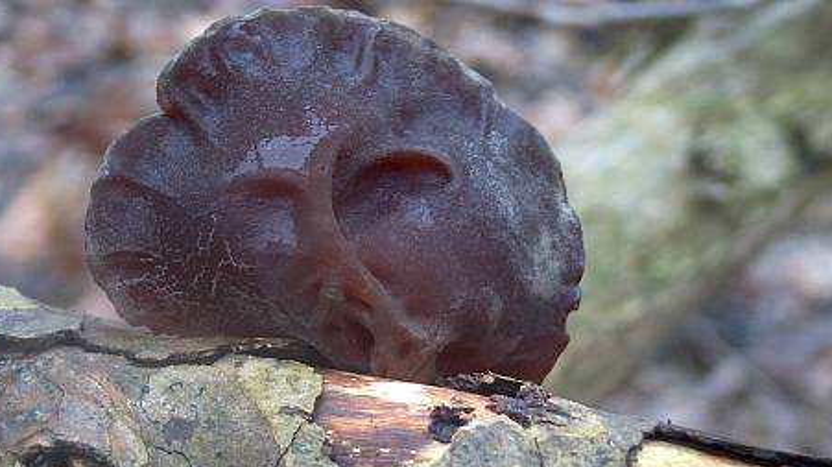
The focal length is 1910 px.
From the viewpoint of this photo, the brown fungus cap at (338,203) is 23.1 centimetres away.
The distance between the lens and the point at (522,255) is 23.4 centimetres.
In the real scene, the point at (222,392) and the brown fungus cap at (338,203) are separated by 3.0 centimetres, point to point.
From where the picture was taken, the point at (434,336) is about 23.4 centimetres away.
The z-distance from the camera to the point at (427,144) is 22.9 centimetres.
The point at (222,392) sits 21.6 centimetres from the camera.
